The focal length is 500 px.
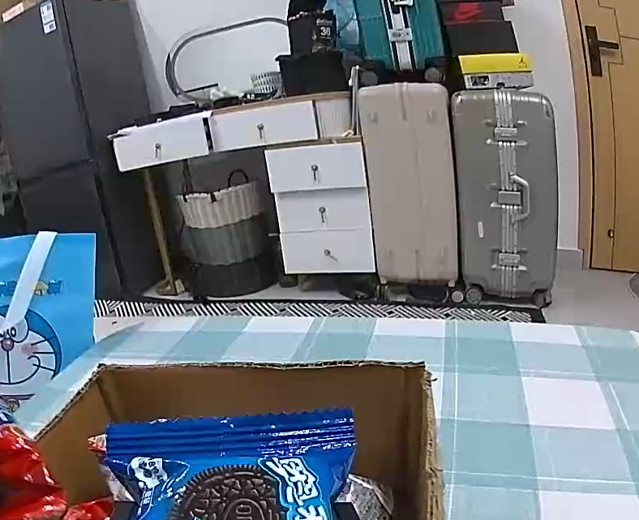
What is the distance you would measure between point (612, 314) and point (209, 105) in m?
1.82

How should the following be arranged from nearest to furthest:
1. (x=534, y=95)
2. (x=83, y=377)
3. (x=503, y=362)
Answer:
(x=503, y=362) → (x=83, y=377) → (x=534, y=95)

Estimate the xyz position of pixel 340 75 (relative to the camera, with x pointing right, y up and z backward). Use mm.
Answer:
(103, 716, -1833)

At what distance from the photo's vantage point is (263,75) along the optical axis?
2121 millimetres

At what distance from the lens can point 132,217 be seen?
2.31m

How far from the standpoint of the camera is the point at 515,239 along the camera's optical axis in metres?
1.68

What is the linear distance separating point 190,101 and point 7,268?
196.6 cm

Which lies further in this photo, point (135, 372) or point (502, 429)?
point (502, 429)

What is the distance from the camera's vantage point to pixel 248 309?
1.98 m

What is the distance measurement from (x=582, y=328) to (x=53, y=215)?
2.45 meters

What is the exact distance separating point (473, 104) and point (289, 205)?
80.8cm

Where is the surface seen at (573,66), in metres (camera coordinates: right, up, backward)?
(1.211, 0.982, -2.021)

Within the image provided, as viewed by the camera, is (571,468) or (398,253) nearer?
(571,468)

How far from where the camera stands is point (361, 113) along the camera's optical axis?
1744 millimetres

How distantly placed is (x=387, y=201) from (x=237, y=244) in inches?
26.34

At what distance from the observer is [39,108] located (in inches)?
84.62

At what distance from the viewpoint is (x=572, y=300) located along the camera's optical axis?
1858mm

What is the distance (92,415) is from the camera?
0.26 meters

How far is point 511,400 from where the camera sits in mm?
404

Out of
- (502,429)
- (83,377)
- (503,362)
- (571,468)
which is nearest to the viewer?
(571,468)

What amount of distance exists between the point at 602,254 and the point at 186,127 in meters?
1.99

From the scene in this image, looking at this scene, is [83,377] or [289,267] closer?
[83,377]

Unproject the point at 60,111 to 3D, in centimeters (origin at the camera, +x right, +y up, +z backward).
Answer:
(-118.7, 79.3, -211.6)
